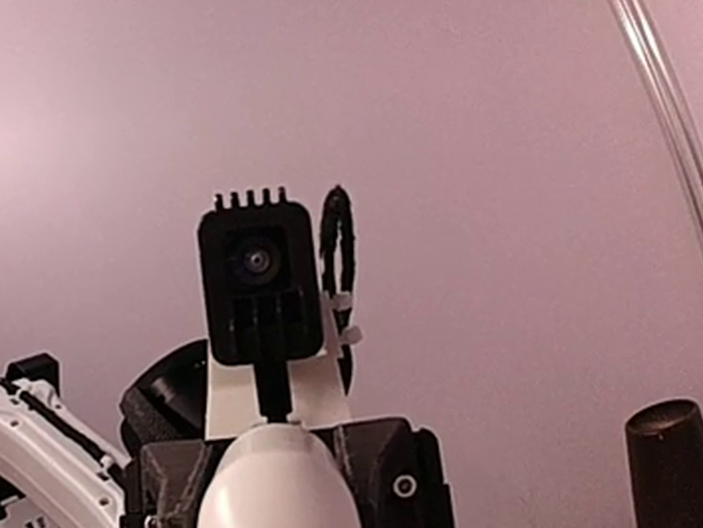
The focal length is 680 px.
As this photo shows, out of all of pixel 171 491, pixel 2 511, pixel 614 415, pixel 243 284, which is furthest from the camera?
pixel 614 415

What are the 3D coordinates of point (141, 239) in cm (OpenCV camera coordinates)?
(-21.6, -2.5, 67.6)

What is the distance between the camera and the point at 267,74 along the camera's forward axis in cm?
71.4

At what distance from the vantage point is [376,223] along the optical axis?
2.374 ft

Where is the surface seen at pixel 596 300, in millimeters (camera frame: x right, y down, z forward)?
(290, 44, 768)

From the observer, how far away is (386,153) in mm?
732

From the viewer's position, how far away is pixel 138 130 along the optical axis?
26.92 inches

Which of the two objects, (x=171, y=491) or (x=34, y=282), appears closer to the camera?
(x=171, y=491)

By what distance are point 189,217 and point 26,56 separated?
0.263 m

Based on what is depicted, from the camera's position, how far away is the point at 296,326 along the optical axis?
209 mm

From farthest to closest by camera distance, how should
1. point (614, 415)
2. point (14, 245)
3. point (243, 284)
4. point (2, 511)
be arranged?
1. point (614, 415)
2. point (14, 245)
3. point (2, 511)
4. point (243, 284)

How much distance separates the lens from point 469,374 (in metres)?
0.731

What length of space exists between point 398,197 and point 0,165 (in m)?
0.432

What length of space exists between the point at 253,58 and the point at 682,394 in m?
0.659

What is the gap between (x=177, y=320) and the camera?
67.6 centimetres

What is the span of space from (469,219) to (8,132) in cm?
51.5

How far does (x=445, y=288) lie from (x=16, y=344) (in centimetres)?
46.1

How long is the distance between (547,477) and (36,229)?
2.067ft

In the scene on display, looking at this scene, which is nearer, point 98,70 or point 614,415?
point 98,70

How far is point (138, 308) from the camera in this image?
26.37 inches

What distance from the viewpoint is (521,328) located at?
74.7 centimetres

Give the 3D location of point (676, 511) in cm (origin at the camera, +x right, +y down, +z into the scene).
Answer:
(28.8, 21.5, 52.4)

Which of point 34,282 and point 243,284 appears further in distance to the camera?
point 34,282
